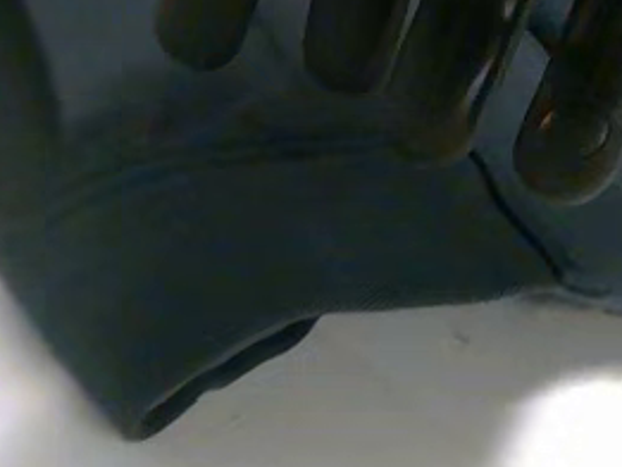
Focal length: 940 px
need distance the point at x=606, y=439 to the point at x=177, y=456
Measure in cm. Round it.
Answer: 8 centimeters
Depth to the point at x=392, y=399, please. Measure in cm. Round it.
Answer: 16 centimeters
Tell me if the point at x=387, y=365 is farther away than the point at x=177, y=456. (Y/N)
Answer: Y
